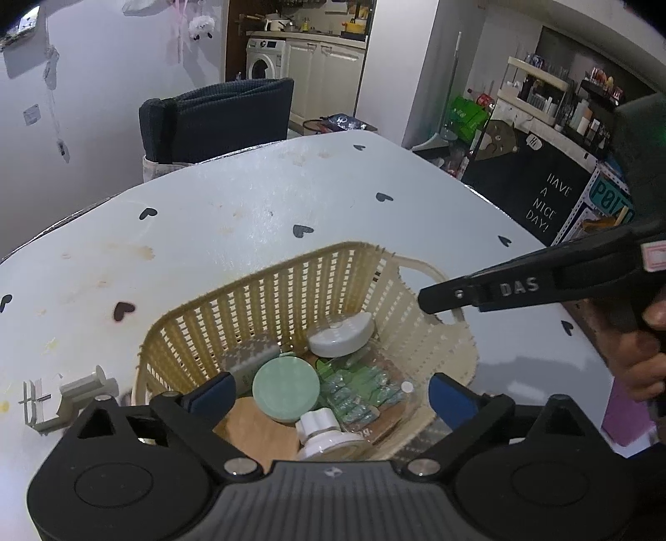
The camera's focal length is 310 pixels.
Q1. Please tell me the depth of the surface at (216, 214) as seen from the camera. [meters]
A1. Roughly 0.39 m.

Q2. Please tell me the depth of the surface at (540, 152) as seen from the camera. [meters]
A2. I'd estimate 1.11 m.

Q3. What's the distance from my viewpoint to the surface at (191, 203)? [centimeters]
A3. Somewhere near 40 cm.

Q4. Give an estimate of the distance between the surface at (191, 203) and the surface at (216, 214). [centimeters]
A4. roughly 5 cm

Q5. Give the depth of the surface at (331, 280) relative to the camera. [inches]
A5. That's 10 in.

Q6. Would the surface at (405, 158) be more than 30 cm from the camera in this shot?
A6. Yes.

